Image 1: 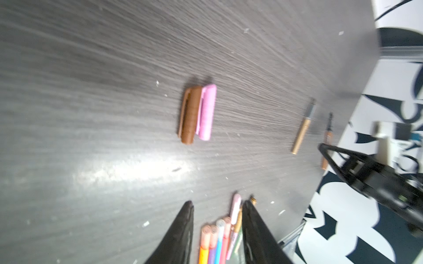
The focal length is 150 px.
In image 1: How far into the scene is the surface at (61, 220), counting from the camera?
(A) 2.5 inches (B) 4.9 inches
(B) 4.9 inches
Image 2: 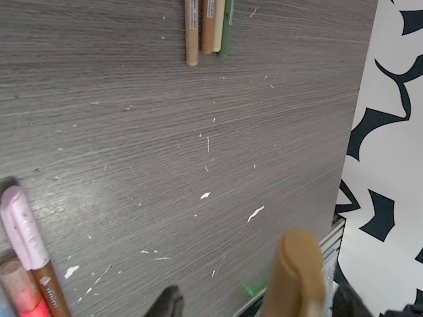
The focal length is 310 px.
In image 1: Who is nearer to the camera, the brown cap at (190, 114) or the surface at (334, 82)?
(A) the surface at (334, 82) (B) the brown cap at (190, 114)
(B) the brown cap at (190, 114)
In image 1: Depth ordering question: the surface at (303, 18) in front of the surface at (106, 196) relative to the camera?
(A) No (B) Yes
(A) No
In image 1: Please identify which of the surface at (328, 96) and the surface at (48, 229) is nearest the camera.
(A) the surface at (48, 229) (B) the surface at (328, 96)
(A) the surface at (48, 229)
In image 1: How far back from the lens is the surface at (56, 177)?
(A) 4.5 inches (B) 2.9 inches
(A) 4.5 inches
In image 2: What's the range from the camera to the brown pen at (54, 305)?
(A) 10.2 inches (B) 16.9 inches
(A) 10.2 inches
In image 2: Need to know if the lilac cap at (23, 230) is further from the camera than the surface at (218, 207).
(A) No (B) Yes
(A) No
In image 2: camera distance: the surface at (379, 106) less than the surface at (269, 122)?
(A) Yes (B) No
(B) No
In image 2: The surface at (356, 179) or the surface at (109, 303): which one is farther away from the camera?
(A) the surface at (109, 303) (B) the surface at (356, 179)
(B) the surface at (356, 179)
